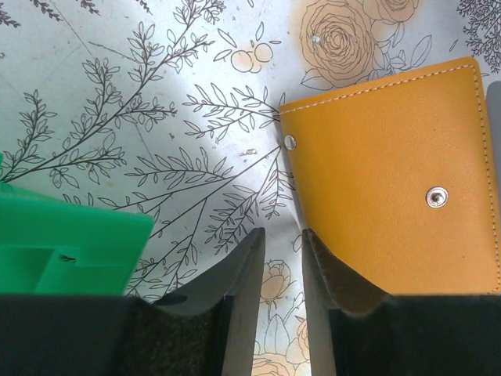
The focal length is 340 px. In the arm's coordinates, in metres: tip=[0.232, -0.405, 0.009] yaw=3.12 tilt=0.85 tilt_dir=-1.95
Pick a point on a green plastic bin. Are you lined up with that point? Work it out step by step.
Green plastic bin: pixel (41, 244)
Going straight down, the gripper lands at: (278, 231)
Error right in the picture: about -0.077 m
Error up in the picture: about 0.013 m (measured parallel to the ground, though from here the point appears below the landing spot)
Picture right, in the arm's axes = (cos(yaw), sin(yaw)) = (cos(3.12), sin(3.12)) = (-1.000, 0.022)
Picture up, in the arm's axes = (-sin(yaw), cos(yaw)) = (-0.022, -1.000)
Move = error right * picture right + error up * picture up = -0.077 * (-1.000, 0.022) + 0.013 * (-0.022, -1.000) = (0.077, -0.015) m
Goal = tip + move = (0.232, -0.405) + (0.077, -0.015) = (0.309, -0.420) m
Distance to move = sqrt(0.077^2 + (-0.015)^2) = 0.078 m
Lined up (within 0.02 m)? 0.078 >= 0.02, so no
